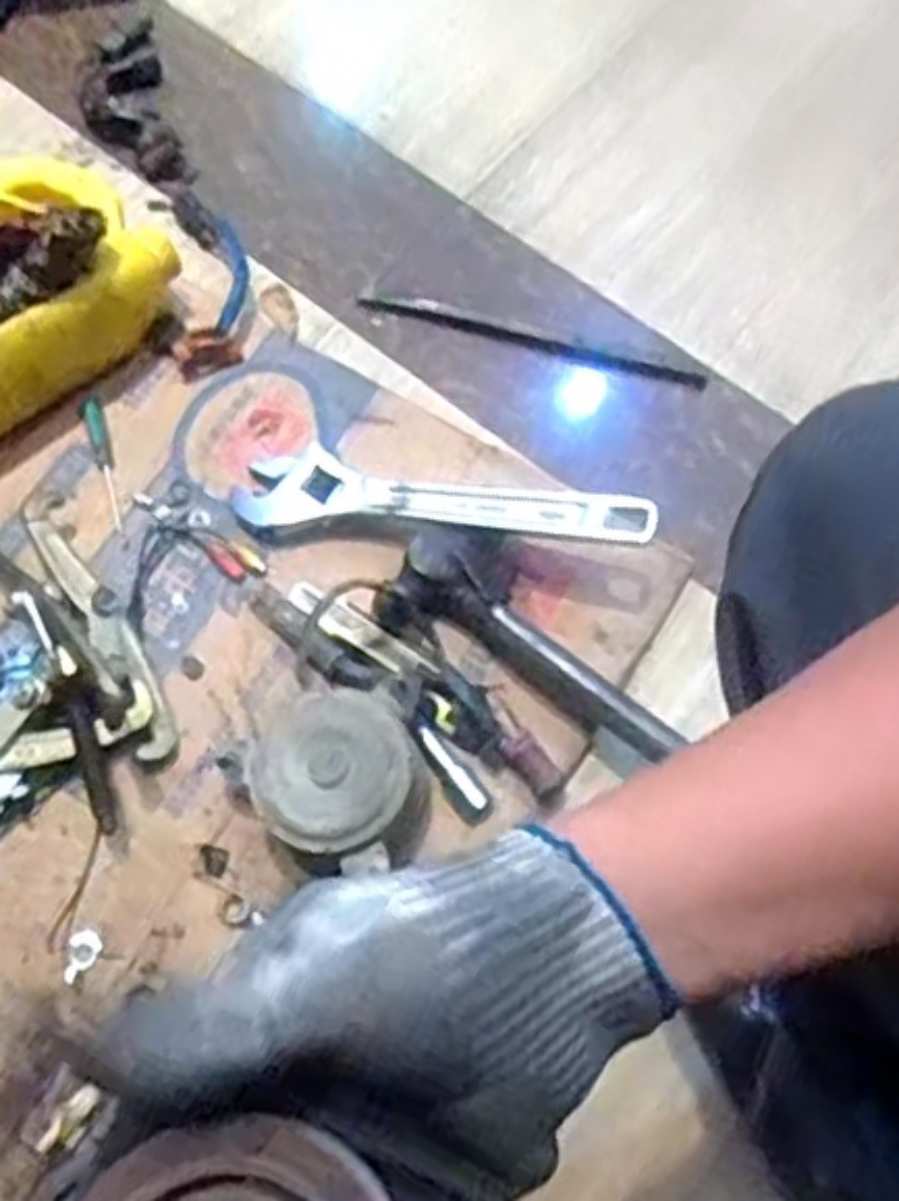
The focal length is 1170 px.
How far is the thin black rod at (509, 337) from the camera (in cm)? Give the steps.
Opposite edges: (360, 298), (707, 386)
Actual span across the line of sight ≈ 26.7 cm
Span in the image = √((707 - 360)² + (386 - 298)²) = 358 px
Distance from the camera = focal length · actual span / span in the image = 1170 · 26.7 / 358 = 87.3 cm
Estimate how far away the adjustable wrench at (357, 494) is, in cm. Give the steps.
Opposite edges: (233, 491), (655, 504)
Actual span across the line of sight ≈ 28.3 cm
Span in the image = √((655 - 233)² + (504 - 491)²) = 422 px
Distance from the camera = focal length · actual span / span in the image = 1170 · 28.3 / 422 = 78.5 cm
